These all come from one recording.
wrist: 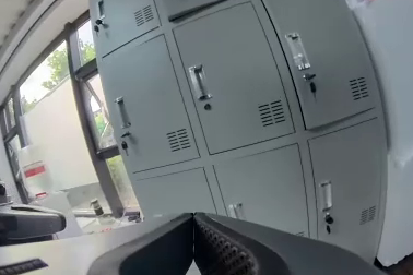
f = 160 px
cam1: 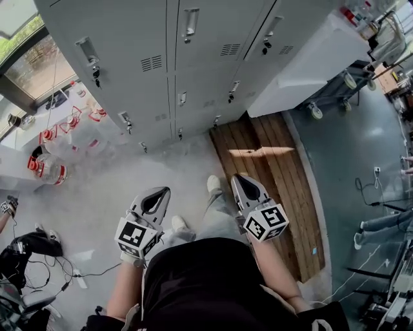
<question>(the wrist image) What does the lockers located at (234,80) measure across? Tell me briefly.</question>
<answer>Around 25.3 cm, I'd say.</answer>
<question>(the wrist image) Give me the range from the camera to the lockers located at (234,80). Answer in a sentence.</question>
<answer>The lockers located at (234,80) sit about 45.3 cm away.</answer>
